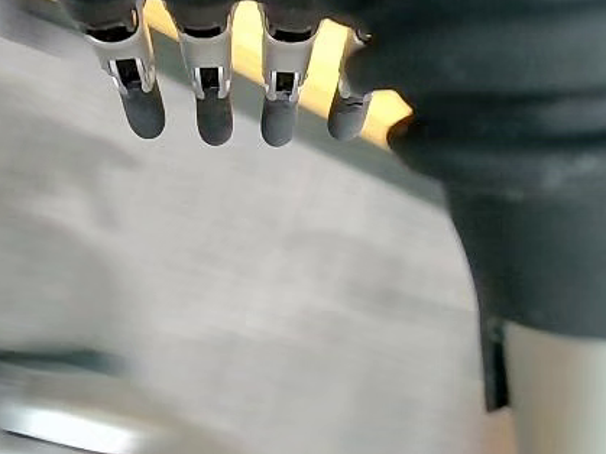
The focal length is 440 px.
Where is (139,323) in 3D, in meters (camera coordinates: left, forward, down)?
(0.199, 0.515, 0.117)

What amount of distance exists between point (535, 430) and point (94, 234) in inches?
19.68

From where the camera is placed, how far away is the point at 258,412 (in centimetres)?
58.9

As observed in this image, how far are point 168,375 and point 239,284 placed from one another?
0.14 metres

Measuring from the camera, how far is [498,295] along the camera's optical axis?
3.00 inches

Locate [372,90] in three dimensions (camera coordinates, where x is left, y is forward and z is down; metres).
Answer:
(-0.011, 0.072, -0.022)

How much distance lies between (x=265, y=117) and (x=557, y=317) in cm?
14.2

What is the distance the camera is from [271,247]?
1.991ft

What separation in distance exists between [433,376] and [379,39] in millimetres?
745

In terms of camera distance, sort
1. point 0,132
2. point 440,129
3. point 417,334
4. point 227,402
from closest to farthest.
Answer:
point 440,129 < point 0,132 < point 227,402 < point 417,334

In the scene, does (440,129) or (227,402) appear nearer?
(440,129)

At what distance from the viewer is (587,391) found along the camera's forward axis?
7.2 centimetres

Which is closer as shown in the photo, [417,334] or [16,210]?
[16,210]

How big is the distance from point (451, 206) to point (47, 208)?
501 millimetres

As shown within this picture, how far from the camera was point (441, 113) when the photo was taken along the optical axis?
0.07 m

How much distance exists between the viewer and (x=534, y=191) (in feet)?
0.20

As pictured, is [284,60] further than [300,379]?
No

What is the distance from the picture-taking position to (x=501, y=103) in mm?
59

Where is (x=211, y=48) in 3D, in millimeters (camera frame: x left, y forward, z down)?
(32, 147, -62)

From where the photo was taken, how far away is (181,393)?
1.768 feet

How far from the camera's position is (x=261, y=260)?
0.60 metres

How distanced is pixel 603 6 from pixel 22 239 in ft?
1.74

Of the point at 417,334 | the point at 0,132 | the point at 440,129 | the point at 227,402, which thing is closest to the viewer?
the point at 440,129
